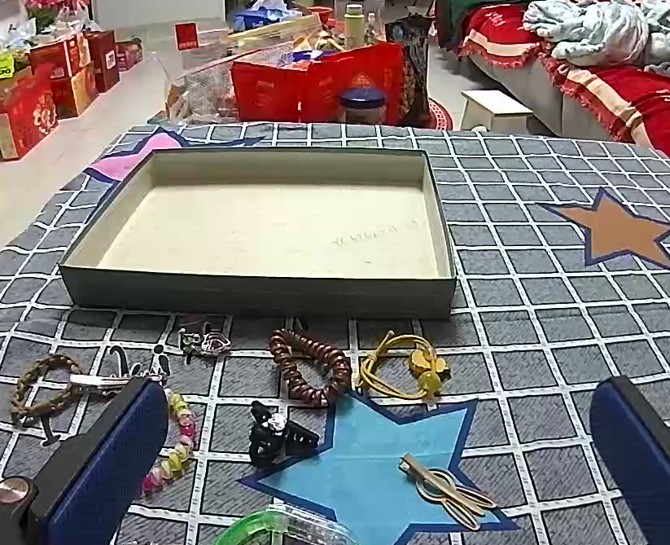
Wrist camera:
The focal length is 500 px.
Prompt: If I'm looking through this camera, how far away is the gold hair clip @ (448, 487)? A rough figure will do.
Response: about 9 inches

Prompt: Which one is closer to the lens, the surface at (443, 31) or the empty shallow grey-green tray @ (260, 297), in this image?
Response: the empty shallow grey-green tray @ (260, 297)

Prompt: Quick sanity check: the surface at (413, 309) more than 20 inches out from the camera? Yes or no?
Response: no

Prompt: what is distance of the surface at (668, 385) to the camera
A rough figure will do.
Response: about 11 inches

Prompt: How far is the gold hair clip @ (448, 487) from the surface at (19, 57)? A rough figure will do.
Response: about 114 inches

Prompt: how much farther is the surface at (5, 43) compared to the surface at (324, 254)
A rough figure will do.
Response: about 71 inches

